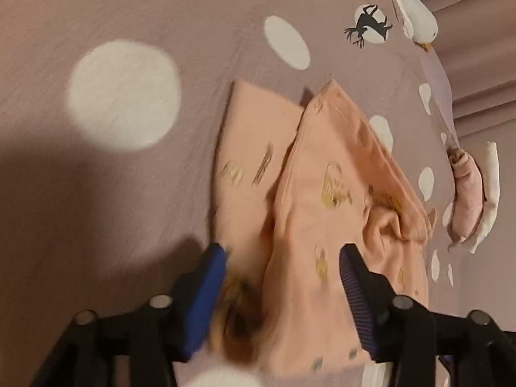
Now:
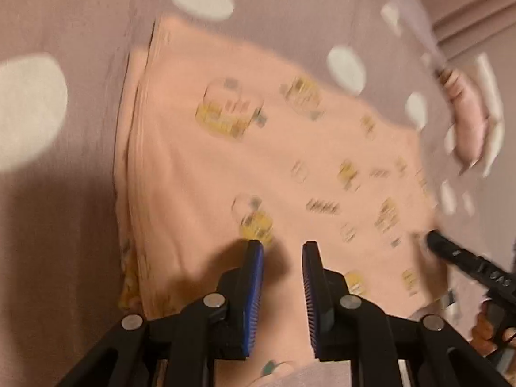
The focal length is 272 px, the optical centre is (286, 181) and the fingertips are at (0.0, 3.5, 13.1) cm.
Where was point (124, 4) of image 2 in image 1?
[231, 26]
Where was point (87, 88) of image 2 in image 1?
[197, 98]
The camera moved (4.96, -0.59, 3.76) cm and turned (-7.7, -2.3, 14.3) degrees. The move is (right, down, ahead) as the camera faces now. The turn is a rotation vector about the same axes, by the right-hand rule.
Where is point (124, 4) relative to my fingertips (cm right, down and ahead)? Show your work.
Match in image 1: (231, 26)
Lens distortion: too large to triangulate
Depth ≈ 14.5 cm
Right of the camera ≈ -12.3 cm
Down from the camera ≈ -13.4 cm
From the fingertips = (right, down, depth) − fingertips = (-12.3, -13.4, 14.5) − (0.0, 3.5, 13.1) = (-12.3, -16.9, 1.4) cm
If I closed now, would that point be between the fingertips? no
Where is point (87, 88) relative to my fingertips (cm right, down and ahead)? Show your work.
Match in image 1: (197, 98)
Lens distortion: too large to triangulate
Depth ≈ 11.7 cm
Right of the camera ≈ -11.4 cm
Down from the camera ≈ -5.3 cm
From the fingertips = (right, down, depth) − fingertips = (-11.4, -5.3, 11.7) − (0.0, 3.5, 13.1) = (-11.4, -8.8, -1.4) cm
If I closed now, would that point be between the fingertips? no
